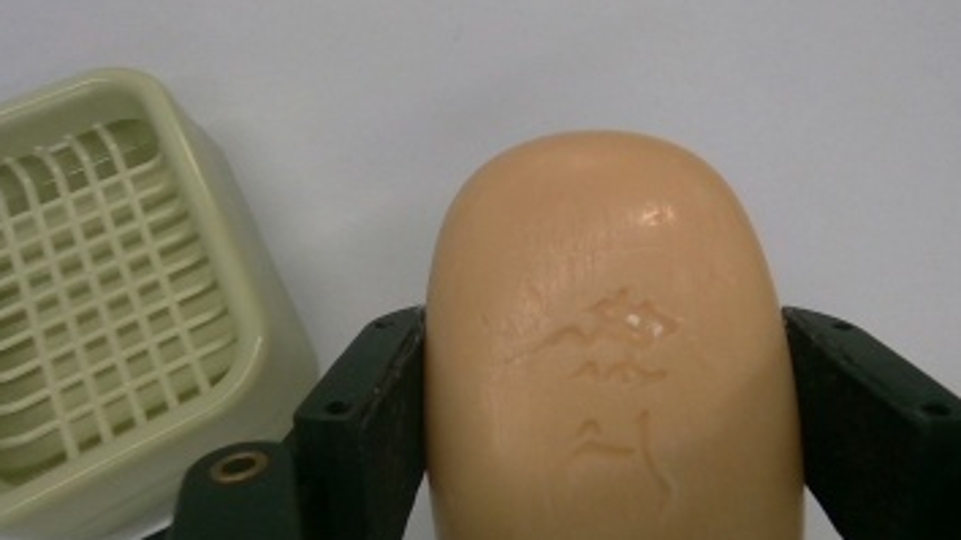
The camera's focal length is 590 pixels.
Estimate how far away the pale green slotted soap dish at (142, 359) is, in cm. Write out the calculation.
Actual size ≈ 12.8 cm
Edges: (142, 74), (142, 511)
Apparent size = 511 - 74 = 437 px
Distance from the camera = focal length · actual size / apparent size = 590 · 12.8 / 437 = 17.3 cm
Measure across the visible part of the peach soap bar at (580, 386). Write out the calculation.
Actual size ≈ 5.2 cm
Edges: (427, 386), (791, 386)
Apparent size = 791 - 427 = 364 px
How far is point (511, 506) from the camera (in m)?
0.075
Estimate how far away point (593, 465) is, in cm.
7.5
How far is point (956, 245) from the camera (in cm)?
19.5
